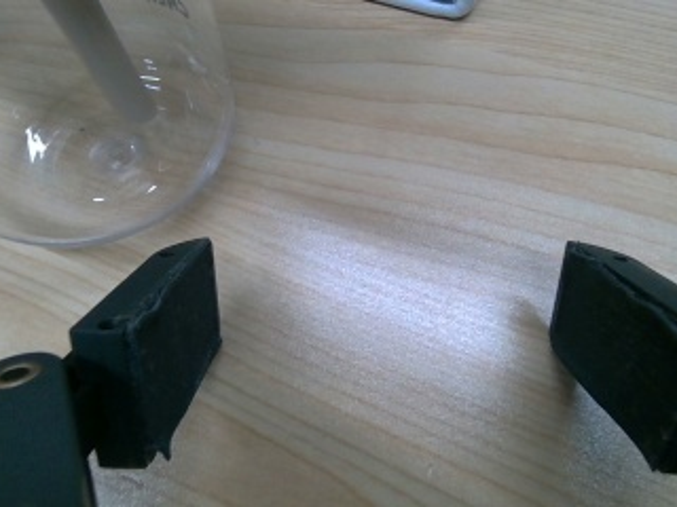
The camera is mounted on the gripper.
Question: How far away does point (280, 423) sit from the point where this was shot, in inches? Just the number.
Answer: 3.7

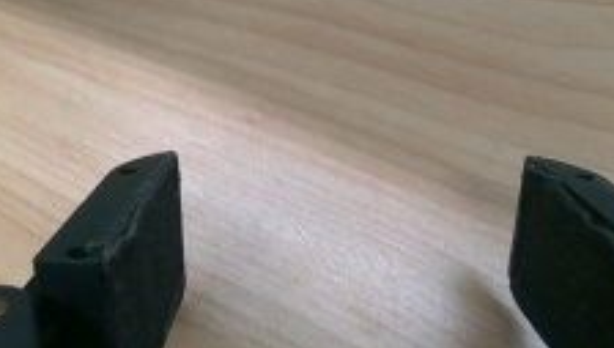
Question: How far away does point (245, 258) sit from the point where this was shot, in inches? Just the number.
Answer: 4.5

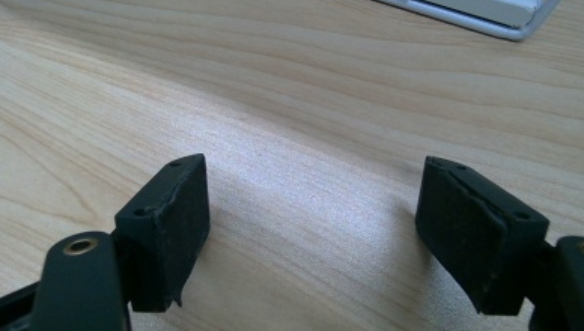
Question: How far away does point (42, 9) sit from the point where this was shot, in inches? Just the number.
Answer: 6.0

